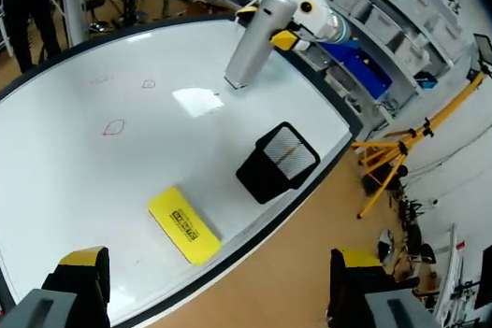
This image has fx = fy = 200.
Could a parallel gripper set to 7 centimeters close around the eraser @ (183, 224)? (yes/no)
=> Yes.
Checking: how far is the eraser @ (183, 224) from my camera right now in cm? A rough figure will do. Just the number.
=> 25
